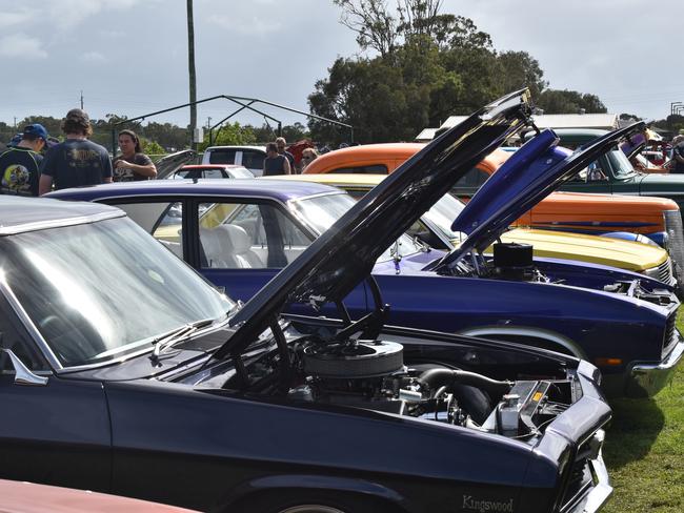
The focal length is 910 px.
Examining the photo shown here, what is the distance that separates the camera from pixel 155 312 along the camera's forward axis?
3666mm

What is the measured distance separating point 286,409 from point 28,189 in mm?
5930

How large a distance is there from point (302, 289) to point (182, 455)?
77cm

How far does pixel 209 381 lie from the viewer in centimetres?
327

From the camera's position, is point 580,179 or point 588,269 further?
point 580,179

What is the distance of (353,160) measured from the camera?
31.8ft

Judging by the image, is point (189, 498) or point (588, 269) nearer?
point (189, 498)

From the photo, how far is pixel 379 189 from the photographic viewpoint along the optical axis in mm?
3391

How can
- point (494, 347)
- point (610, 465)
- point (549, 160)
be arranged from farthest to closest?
point (549, 160) → point (610, 465) → point (494, 347)

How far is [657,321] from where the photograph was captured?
518cm

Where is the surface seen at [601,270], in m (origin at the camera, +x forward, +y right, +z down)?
(6.59, 1.89, 0.10)

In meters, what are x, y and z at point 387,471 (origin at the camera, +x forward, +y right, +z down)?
(2.89, 0.15, 0.69)

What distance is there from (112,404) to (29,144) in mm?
5836

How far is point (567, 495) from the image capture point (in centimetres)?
328

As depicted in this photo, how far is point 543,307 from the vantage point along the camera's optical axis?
5.26m

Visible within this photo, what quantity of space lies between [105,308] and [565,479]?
177 centimetres

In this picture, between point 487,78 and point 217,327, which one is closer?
point 217,327

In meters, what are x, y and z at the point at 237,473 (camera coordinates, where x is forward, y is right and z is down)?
(2.94, -0.34, 0.70)

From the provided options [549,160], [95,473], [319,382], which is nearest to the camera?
[95,473]

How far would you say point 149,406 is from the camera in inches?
119

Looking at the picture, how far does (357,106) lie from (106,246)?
137ft

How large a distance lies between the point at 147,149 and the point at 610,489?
38.7 meters

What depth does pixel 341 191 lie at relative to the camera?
657cm
